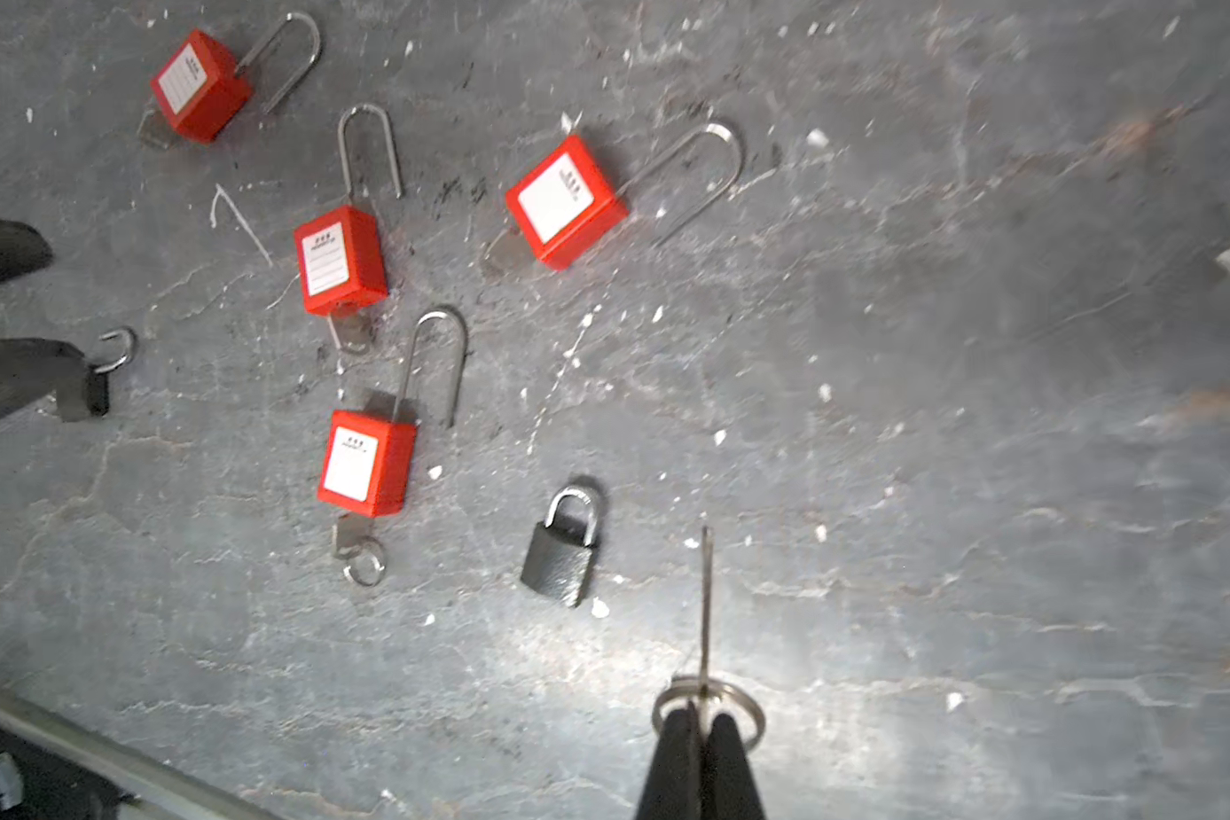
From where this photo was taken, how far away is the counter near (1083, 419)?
around 23.1 centimeters
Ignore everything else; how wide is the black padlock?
around 3.2 centimeters
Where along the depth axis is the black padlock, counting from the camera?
around 27.9 centimeters
